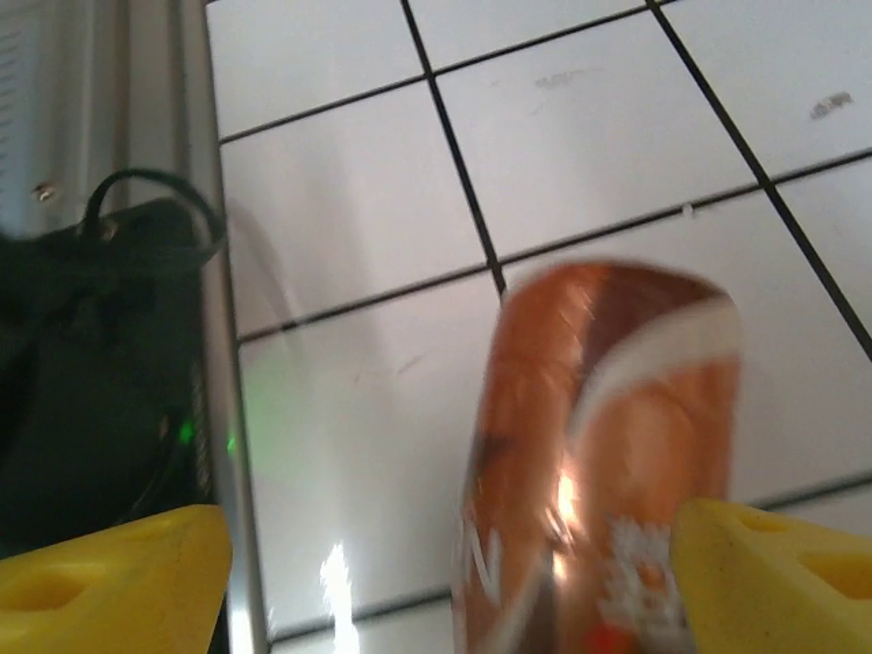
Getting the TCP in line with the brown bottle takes 32 mm right and 7 mm up.
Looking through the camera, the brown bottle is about 109 mm away.
